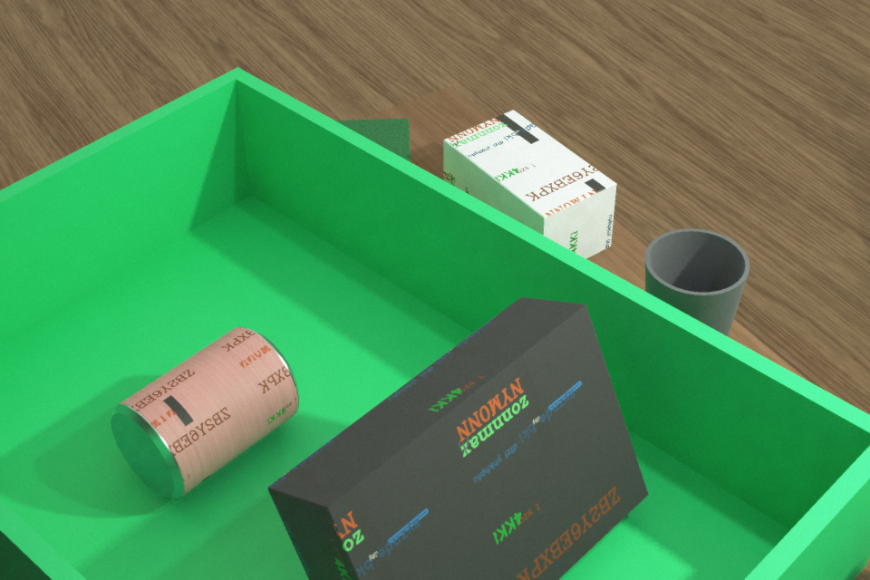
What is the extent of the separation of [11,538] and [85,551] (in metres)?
0.143

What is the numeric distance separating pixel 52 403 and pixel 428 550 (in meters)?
0.359

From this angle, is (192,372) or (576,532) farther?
(192,372)

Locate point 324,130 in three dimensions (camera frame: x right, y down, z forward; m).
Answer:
(-0.084, -0.122, 1.038)

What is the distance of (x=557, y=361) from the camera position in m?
0.816

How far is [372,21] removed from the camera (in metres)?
3.107

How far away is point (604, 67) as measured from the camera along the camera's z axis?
9.663 ft

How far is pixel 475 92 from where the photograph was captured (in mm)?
2877

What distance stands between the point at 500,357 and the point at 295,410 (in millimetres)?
198

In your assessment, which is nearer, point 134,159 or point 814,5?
point 134,159

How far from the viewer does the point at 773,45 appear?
300.3 cm

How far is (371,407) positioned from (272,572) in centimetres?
15.6

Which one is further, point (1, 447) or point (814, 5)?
point (814, 5)

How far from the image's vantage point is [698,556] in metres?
0.873

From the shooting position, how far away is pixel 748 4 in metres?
3.143

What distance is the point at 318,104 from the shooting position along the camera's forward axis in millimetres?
2851

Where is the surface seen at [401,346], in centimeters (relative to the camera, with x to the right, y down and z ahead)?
(-2.6, 4.3, 102.4)

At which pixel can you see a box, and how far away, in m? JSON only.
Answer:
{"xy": [474, 463], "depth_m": 0.777}
